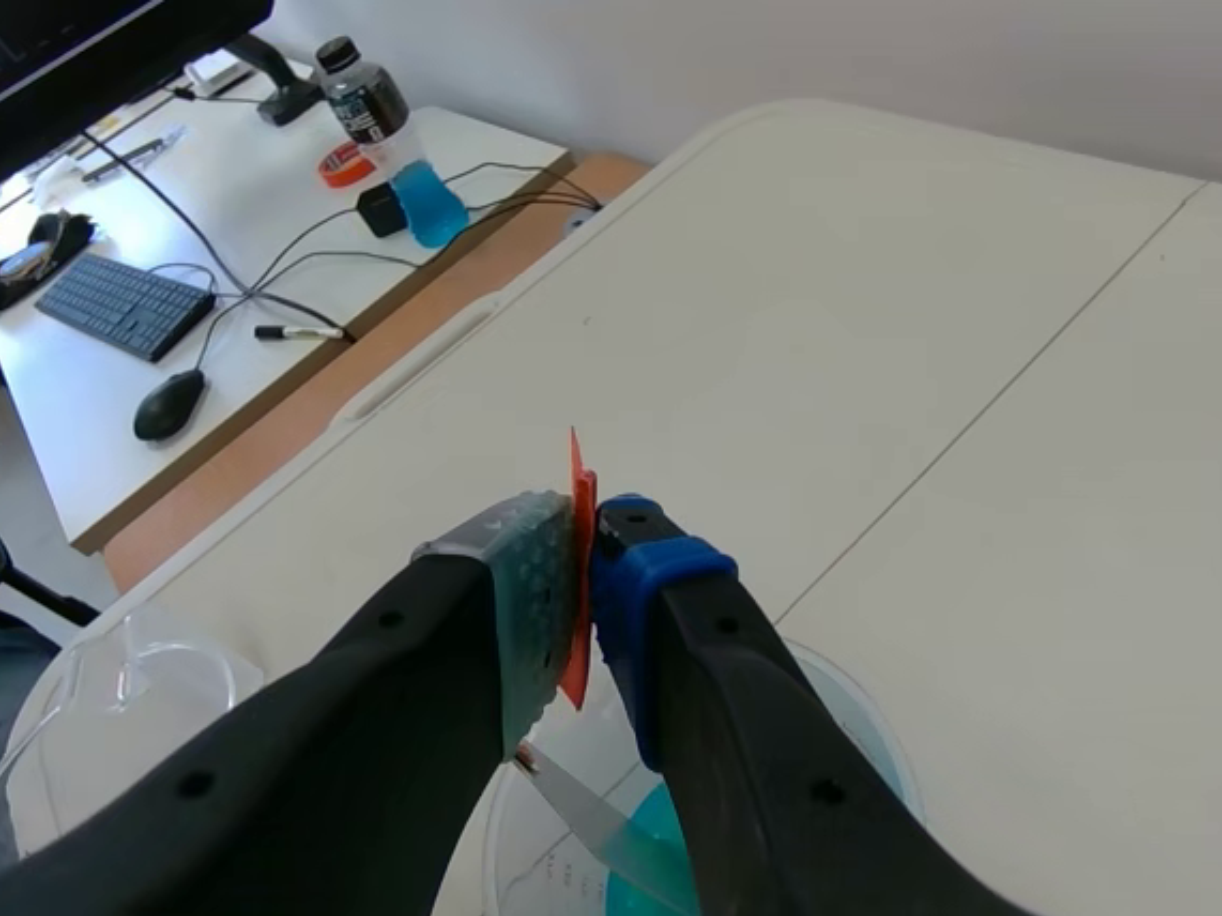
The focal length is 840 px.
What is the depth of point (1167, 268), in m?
0.336
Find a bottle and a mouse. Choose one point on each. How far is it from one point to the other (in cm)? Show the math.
Bottle: pixel (364, 97), depth ≈ 82.4 cm
Mouse: pixel (165, 411), depth ≈ 89.4 cm
Difference in the image plane ≈ 38.8 cm
Depth difference = 89.4 − 82.4 = 7.0 cm
Straight-line distance = √(difference in the image plane² + depth difference²) = √(38.8² + 7.0²) = 39.4 cm
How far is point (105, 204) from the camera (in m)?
1.395
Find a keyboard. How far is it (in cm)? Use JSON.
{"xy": [142, 311], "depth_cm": 107.9}
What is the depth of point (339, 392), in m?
0.862
